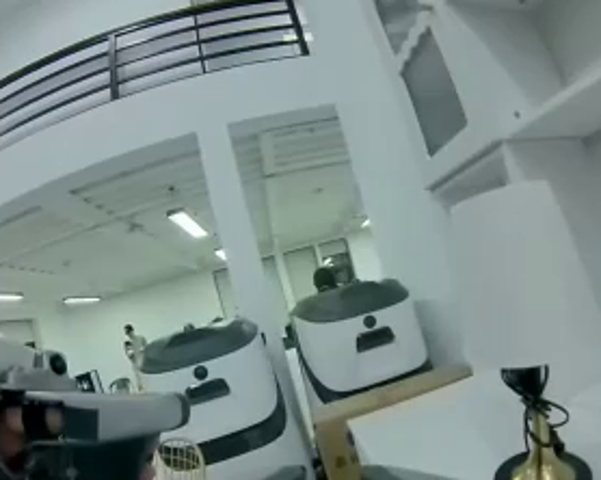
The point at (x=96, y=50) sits 2.65 m from the camera.
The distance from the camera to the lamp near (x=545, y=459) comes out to 0.27 m.
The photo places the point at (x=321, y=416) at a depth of 0.98 m.
